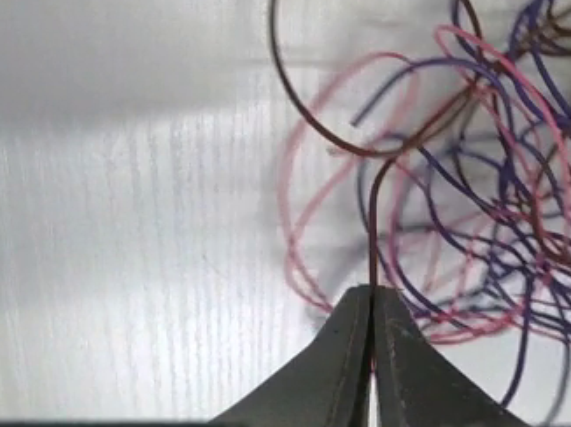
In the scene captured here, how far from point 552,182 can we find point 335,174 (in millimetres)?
82

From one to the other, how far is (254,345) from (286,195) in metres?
0.056

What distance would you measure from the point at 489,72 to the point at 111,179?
0.113m

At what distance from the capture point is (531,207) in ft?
0.763

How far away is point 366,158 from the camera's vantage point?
0.206m

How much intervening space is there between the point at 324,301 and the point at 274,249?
30 millimetres

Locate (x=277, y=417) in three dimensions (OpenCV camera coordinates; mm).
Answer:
(-1, 23, 79)

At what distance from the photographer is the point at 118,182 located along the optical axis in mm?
188

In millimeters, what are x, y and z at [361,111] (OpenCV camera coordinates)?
(22, -29, 198)

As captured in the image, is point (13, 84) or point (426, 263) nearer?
point (13, 84)

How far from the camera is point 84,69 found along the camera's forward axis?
0.171 metres

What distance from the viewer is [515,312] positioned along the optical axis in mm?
260

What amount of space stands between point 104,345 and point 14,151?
0.217ft

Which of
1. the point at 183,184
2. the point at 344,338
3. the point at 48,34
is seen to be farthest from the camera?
the point at 183,184

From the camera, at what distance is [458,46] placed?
0.196m

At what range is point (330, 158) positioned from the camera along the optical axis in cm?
20.3

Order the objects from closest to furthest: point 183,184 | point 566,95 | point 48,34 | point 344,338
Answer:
point 344,338
point 48,34
point 183,184
point 566,95

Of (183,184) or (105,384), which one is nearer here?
(183,184)

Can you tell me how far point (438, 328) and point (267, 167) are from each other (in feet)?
0.324

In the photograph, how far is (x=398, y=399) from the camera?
0.275 ft

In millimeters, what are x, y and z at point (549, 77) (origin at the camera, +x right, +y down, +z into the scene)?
(84, -43, 210)

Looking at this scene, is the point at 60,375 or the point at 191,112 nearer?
the point at 191,112

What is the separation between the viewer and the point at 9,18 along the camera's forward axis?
161 mm
